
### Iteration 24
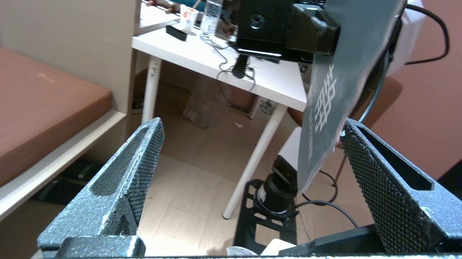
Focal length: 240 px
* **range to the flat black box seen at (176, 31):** 0.86 m
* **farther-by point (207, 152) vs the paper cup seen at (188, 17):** 0.58 m
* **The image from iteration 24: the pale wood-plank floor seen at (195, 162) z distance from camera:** 1.44 m

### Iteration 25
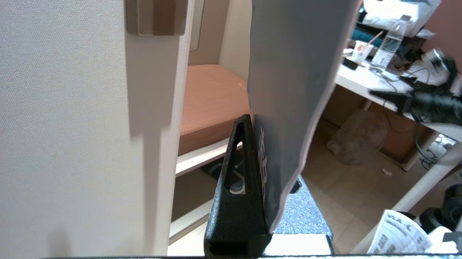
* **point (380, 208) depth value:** 1.38 m

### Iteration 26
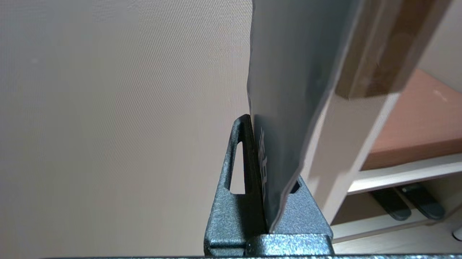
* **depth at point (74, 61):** 0.18 m
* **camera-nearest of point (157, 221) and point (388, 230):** point (157, 221)
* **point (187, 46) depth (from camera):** 0.19 m

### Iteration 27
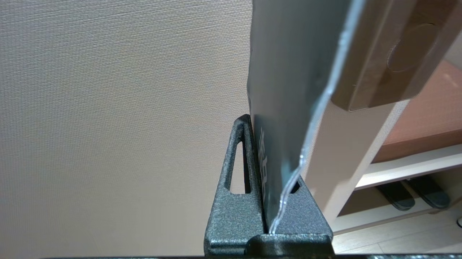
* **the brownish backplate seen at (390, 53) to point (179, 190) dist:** 0.22 m
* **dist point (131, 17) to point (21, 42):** 0.06 m
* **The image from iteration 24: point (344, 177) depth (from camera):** 1.84 m
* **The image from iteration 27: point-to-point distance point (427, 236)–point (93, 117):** 1.24 m
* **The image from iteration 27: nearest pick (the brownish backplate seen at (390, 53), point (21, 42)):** point (21, 42)
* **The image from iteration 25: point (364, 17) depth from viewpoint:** 1.11 m
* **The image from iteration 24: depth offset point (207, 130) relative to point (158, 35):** 0.90 m
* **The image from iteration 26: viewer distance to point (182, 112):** 0.23 m
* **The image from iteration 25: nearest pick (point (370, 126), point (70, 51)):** point (70, 51)
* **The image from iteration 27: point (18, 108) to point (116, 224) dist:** 0.17 m
